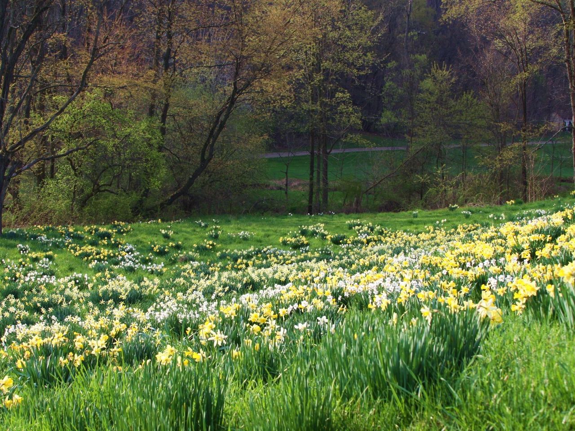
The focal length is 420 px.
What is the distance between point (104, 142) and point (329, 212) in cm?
1497

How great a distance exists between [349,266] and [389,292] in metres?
4.71

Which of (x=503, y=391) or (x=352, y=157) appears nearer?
(x=503, y=391)

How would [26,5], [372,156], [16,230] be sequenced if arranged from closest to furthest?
[16,230] → [26,5] → [372,156]

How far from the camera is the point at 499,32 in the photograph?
26.2m

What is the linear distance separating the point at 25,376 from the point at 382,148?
37361 millimetres

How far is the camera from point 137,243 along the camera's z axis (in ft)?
45.4

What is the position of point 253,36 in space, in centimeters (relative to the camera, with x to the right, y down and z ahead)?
(-178, -929, 2158)

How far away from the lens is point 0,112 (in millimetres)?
14445

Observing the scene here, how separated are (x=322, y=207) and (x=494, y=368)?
93.7ft

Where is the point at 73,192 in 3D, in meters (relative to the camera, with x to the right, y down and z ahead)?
(-9.85, -1.07, 19.17)

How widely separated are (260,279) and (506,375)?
612 cm

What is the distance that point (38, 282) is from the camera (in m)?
8.91

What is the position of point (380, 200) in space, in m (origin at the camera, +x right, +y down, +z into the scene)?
(7.16, -1.16, 32.09)

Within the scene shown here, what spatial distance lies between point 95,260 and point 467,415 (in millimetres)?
11732

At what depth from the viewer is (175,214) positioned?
23.3 meters

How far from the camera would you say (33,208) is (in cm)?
1891

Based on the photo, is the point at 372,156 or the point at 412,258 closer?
the point at 412,258

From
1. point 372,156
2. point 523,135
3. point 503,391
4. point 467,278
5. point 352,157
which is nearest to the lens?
point 503,391

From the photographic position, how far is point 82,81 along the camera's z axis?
1492cm

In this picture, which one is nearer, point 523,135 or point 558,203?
point 558,203

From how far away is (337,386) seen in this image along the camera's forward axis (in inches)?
71.7

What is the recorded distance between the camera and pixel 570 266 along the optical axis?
2137 mm
